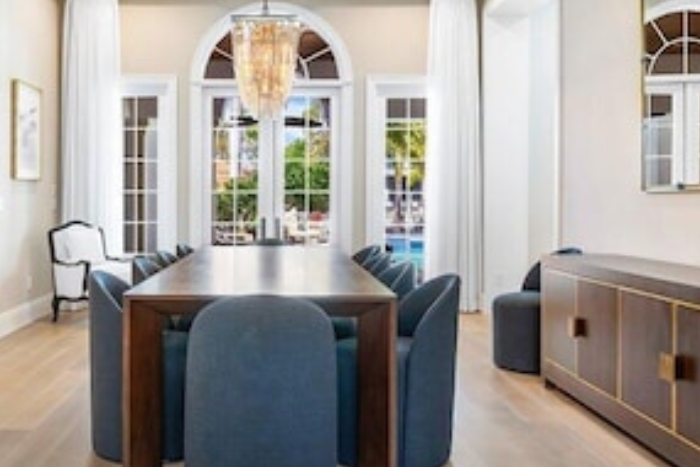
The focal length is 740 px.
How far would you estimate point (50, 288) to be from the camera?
676 cm

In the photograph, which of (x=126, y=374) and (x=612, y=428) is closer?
(x=126, y=374)

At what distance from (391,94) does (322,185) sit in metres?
1.12

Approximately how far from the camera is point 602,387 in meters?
3.71

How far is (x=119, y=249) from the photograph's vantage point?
721 centimetres

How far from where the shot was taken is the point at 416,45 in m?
7.36

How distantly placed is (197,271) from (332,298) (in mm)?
1044

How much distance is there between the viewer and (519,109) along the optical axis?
280 inches

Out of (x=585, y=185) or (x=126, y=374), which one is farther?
(x=585, y=185)

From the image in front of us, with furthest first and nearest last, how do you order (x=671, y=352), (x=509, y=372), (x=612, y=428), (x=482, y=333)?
(x=482, y=333) → (x=509, y=372) → (x=612, y=428) → (x=671, y=352)

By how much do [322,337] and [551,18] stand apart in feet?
17.5

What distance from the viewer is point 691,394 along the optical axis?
2918 mm

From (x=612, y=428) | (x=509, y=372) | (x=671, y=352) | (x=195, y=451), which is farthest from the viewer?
(x=509, y=372)

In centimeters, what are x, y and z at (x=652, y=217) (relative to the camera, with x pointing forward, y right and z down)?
(412, 157, -9)

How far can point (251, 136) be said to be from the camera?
7.40 meters

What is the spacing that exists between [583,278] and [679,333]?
954 millimetres

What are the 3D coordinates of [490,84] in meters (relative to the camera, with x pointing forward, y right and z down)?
(7.12, 1.27, -1.39)

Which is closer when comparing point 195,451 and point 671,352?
point 195,451

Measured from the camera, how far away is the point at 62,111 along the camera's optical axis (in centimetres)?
695

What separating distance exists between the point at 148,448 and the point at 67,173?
15.8ft

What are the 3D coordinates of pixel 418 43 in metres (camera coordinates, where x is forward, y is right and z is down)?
(7.36, 0.64, -1.86)

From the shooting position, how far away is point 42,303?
655 cm

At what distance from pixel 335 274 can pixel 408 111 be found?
4.35 metres
